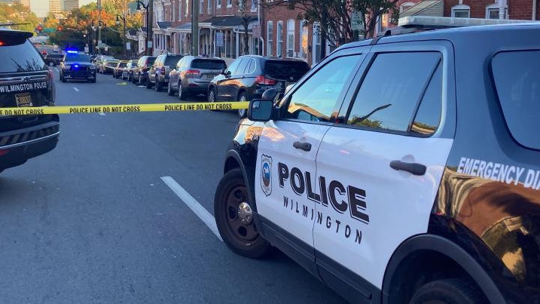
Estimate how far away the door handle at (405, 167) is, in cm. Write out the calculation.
Endpoints: (389, 164), (426, 170)
True size ≈ 18.2 cm
Size in pixels = √((426 − 389)² + (170 − 164)²) = 37 px
Focal length ≈ 640 px
Depth = focal length × true size / size in pixels = 640 × 18.2 / 37 = 314.8 cm
